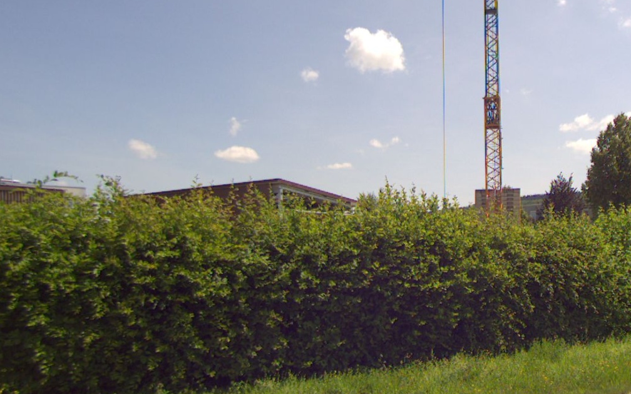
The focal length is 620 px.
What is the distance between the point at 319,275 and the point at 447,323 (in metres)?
2.26

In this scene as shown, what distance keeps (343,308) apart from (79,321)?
309cm

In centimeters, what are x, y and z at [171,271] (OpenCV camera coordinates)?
(-158, 81, 724)

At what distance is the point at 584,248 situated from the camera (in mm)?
10215

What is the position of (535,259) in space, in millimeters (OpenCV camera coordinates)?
(3625, 991, 9750)

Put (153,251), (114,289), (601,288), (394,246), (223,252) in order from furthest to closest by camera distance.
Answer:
(601,288) → (394,246) → (223,252) → (114,289) → (153,251)

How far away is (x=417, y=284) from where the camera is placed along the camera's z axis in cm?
826

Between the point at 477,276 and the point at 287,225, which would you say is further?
the point at 477,276

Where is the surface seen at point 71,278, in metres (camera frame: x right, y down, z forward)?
(-2.57, 0.85, 7.07)

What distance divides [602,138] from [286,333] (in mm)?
42294

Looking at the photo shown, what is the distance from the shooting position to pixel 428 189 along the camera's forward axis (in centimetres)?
919

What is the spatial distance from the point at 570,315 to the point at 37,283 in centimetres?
784

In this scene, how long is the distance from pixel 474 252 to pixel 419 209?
43.3 inches

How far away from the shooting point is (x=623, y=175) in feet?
135

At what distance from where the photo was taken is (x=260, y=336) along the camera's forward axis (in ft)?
25.5

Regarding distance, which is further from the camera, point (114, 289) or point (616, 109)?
point (616, 109)

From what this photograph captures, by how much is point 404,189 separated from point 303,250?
199cm

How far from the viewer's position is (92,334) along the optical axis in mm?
6983

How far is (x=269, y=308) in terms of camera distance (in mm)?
8141

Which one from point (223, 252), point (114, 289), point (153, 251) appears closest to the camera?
point (153, 251)

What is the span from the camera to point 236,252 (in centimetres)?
768

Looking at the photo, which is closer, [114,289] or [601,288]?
[114,289]

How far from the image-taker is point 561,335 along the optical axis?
381 inches
